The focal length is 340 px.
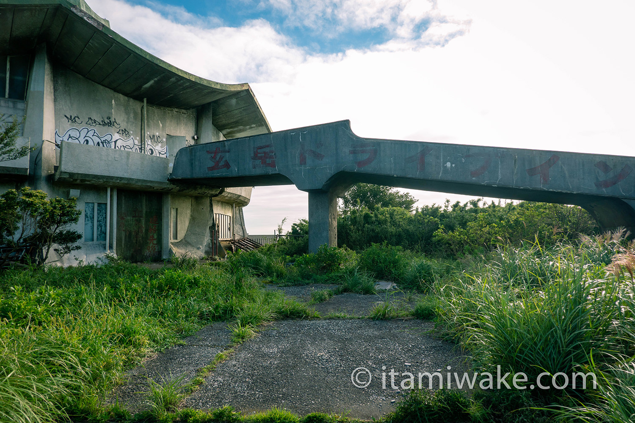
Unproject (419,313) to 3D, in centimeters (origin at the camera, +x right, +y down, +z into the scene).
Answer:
(177, 176, 588)

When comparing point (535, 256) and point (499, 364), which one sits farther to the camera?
point (535, 256)

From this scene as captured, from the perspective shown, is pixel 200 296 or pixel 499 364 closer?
pixel 499 364

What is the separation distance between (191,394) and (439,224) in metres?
14.7

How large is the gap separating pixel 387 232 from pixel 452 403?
44.9ft

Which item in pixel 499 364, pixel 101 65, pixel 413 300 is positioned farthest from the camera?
pixel 101 65

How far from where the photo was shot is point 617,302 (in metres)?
3.25

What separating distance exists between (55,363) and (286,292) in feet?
17.9

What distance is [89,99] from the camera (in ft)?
42.9

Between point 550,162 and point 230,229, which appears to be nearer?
point 550,162

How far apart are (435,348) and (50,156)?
1316 centimetres

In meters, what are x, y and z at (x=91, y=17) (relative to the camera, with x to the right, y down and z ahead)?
(-7.22, -6.20, 10.85)

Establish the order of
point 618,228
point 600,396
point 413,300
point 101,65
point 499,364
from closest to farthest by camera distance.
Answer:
point 600,396, point 499,364, point 413,300, point 618,228, point 101,65

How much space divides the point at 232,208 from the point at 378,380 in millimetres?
20128

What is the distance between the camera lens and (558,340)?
3.04 meters

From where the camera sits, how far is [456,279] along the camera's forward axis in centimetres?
703

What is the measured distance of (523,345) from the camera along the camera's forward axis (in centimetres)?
321

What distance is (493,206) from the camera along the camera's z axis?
708 inches

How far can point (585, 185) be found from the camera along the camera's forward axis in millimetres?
9438

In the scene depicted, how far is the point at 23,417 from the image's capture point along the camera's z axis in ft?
8.77

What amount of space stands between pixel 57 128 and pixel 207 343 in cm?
1143

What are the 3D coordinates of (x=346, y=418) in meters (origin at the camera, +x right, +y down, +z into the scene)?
(0.26, 1.83, 3.00)

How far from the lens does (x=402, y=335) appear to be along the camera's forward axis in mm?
5020
